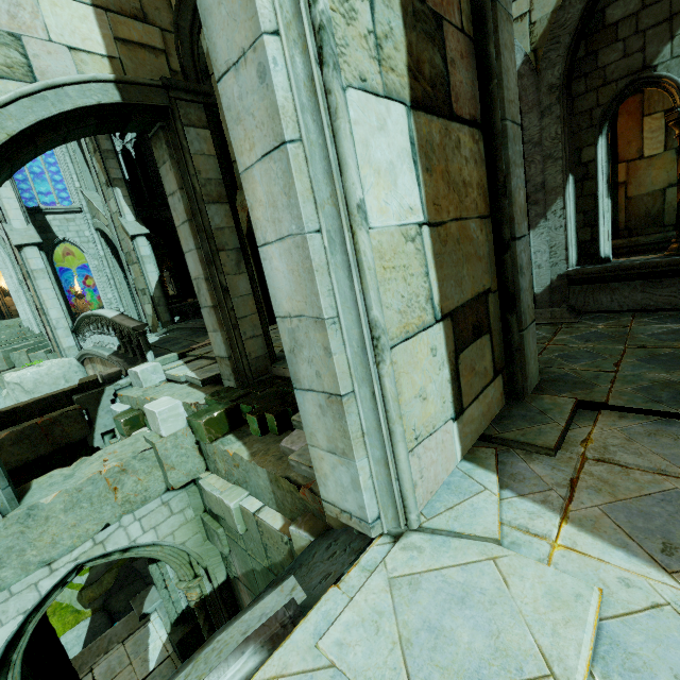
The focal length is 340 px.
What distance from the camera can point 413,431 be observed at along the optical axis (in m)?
2.14

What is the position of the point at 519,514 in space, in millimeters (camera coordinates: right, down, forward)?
(1114, 1087, 2115)

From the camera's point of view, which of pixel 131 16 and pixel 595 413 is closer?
pixel 595 413

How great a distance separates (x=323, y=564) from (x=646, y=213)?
961 cm

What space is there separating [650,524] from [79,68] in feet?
23.2

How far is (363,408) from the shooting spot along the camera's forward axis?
1938mm

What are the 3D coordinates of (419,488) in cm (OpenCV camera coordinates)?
(51, 96, 220)

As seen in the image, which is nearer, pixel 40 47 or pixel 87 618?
pixel 40 47

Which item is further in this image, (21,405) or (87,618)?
(87,618)

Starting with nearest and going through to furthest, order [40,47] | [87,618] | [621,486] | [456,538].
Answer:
[456,538] → [621,486] → [40,47] → [87,618]

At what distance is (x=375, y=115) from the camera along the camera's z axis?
5.98 ft

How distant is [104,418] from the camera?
7.82 meters

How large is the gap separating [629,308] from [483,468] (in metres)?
4.47

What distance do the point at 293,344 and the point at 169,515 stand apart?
4592mm

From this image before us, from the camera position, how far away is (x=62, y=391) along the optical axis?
24.9ft

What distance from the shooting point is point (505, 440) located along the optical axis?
278 cm

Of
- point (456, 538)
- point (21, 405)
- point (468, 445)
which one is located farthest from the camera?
point (21, 405)

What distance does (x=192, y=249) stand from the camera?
5535 mm

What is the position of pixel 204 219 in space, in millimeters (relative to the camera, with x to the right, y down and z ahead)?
(-2138, -1904, 5367)

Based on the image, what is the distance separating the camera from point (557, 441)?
2611mm

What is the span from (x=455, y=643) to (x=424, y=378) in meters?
1.30

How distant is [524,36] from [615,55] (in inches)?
51.6

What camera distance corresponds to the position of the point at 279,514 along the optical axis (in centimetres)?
395
